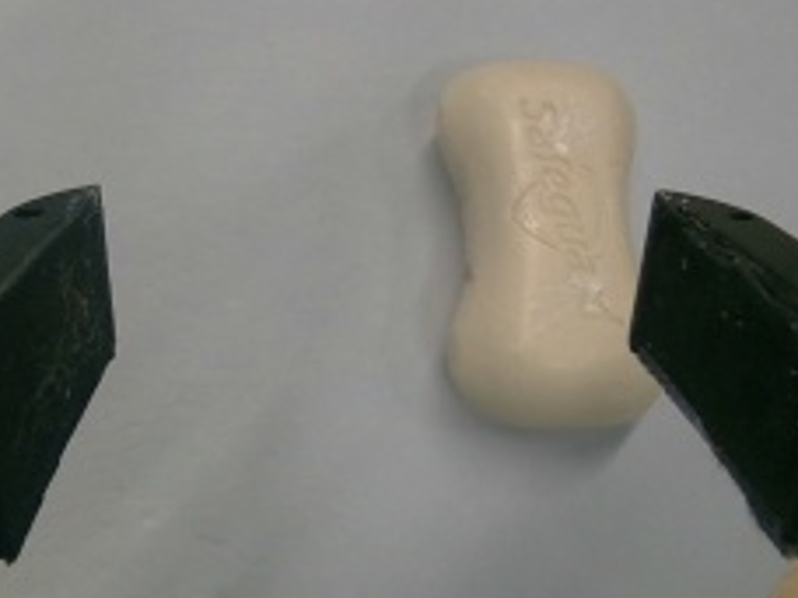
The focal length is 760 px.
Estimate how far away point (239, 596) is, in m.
0.17
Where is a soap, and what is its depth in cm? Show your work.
Location: (537, 236)
Edge pixels: (524, 59), (558, 428)
Apparent size = √((558 − 524)² + (428 − 59)²) = 371 px
Physical size ≈ 9.0 cm
Depth = focal length × physical size ÷ apparent size = 760 × 9.0 ÷ 371 = 18.4 cm
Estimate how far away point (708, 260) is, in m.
0.09
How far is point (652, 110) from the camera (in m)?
0.22
